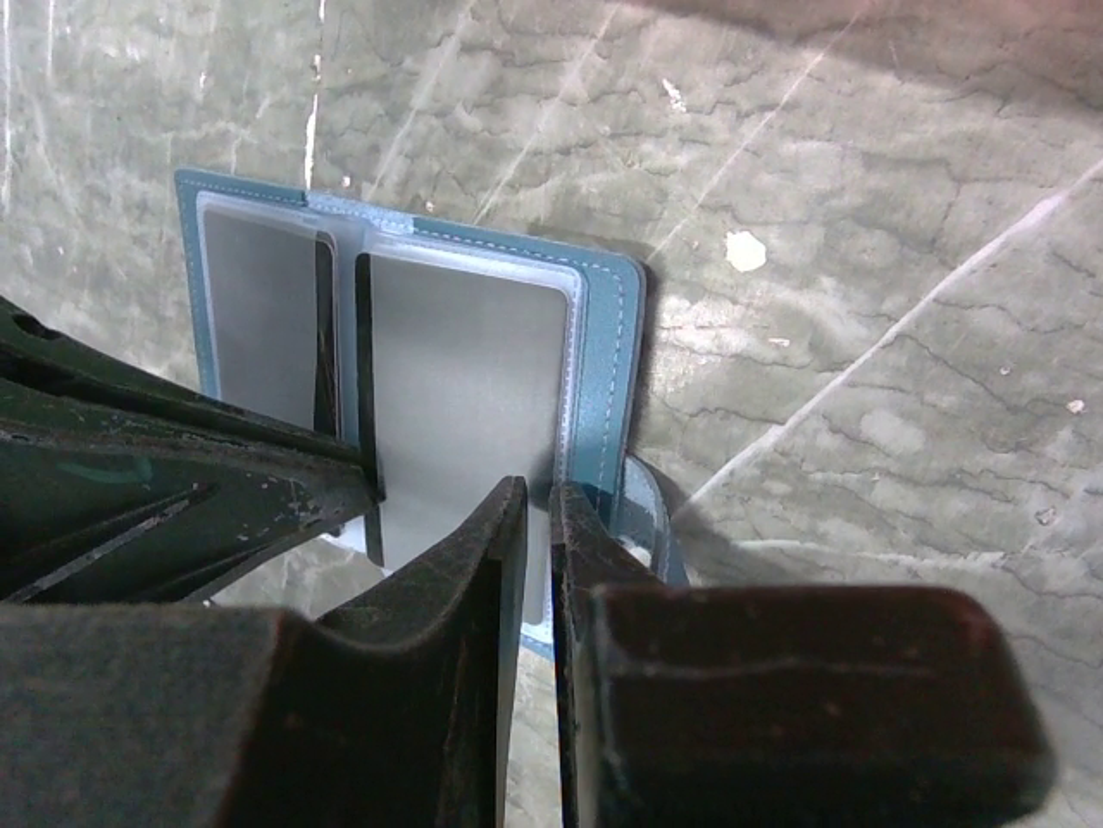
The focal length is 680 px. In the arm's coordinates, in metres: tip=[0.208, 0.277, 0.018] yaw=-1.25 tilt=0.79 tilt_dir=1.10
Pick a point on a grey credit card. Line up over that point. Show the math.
Grey credit card: pixel (466, 361)
Going straight down, the gripper lands at: (573, 471)
Error right in the picture ~ -0.025 m
Error up in the picture ~ 0.024 m
Picture right, in the arm's axes = (cos(yaw), sin(yaw)) = (cos(-1.25), sin(-1.25)) = (0.315, -0.949)
Picture up, in the arm's axes = (-sin(yaw), cos(yaw)) = (0.949, 0.315)
Move = error right * picture right + error up * picture up = -0.025 * (0.315, -0.949) + 0.024 * (0.949, 0.315) = (0.015, 0.031) m
New position = tip + move = (0.208, 0.277) + (0.015, 0.031) = (0.223, 0.308) m
Distance to move = sqrt(0.015**2 + 0.031**2) = 0.034 m
Lined up already (within 0.02 m)? 0.034 >= 0.02, so no
